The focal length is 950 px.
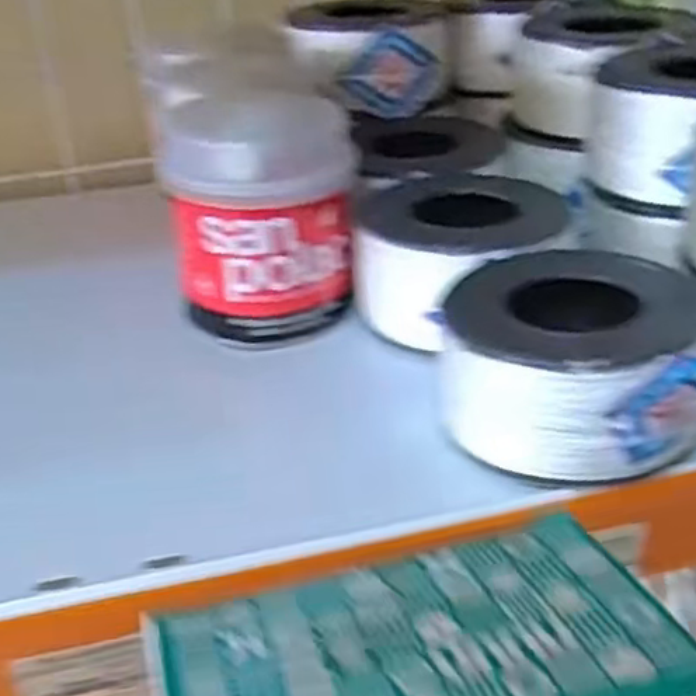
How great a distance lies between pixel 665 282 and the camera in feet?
1.003

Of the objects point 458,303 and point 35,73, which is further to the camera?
point 35,73

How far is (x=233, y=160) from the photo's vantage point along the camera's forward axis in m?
0.344

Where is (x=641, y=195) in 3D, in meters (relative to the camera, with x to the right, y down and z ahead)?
(0.111, -0.057, 0.363)

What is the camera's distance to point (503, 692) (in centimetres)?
13.7

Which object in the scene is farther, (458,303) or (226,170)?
(226,170)

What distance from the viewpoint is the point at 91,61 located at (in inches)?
20.91

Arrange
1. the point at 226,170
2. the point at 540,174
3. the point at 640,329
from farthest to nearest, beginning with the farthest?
the point at 540,174 > the point at 226,170 > the point at 640,329

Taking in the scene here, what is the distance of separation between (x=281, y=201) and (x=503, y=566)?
0.698ft

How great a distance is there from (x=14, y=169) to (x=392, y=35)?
0.736 ft

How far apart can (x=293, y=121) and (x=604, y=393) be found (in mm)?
162

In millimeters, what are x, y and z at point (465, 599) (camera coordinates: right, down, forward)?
(20, 43, 160)

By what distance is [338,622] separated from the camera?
0.157 metres

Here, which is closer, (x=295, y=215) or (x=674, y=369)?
(x=674, y=369)

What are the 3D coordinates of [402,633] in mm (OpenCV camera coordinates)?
(9, 47, 153)

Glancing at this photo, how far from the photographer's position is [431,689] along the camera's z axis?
139 mm

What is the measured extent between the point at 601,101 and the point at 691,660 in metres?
0.278

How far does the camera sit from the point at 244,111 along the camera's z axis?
351 mm

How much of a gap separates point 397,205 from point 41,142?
0.831 ft

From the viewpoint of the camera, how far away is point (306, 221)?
0.360 metres

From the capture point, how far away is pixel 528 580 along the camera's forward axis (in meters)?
0.163

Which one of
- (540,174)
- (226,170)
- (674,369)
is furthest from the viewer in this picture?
(540,174)
